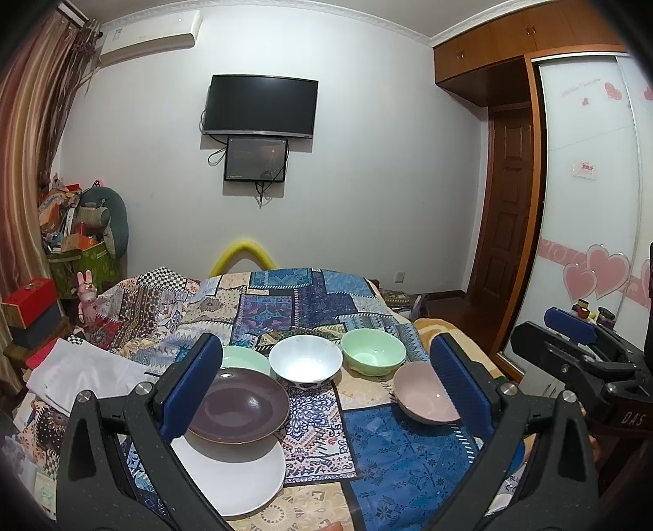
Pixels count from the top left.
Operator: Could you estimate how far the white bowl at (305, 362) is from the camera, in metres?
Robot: 0.49m
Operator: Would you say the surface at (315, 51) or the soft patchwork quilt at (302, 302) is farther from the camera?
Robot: the surface at (315, 51)
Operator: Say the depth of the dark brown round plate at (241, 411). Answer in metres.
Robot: 0.35m
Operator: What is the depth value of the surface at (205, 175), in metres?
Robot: 1.38m
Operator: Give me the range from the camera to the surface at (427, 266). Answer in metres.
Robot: 2.08m
